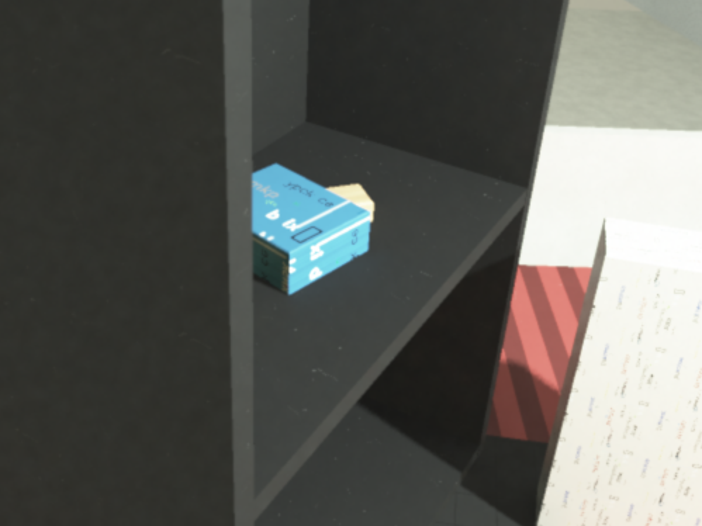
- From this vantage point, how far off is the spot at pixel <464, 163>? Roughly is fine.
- 27 in
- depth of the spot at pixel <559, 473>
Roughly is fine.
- 28 in
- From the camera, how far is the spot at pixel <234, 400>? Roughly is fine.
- 14 in
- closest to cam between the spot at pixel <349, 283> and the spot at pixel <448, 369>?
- the spot at pixel <349, 283>
